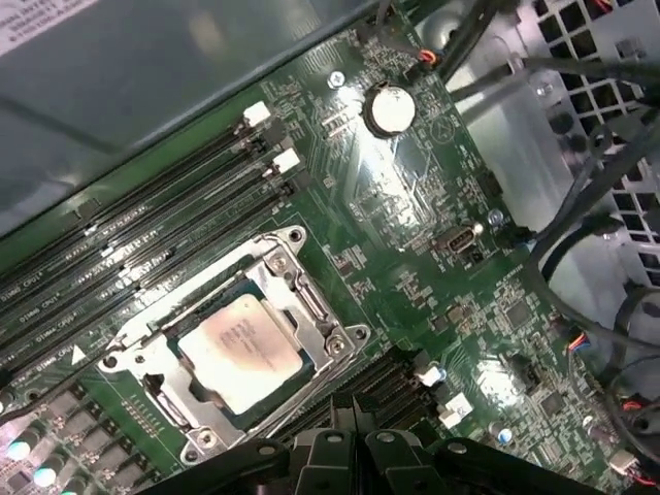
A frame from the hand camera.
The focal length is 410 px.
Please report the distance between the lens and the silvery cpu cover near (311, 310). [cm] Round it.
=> I'd estimate 18 centimetres.
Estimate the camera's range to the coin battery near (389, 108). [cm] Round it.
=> It's 18 centimetres away.
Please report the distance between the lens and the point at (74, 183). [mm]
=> It's about 158 millimetres away.
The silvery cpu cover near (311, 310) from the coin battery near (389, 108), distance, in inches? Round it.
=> Best guess: 4 inches.
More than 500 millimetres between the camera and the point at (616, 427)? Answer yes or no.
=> no
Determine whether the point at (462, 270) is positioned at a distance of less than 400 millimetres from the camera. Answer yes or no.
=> yes
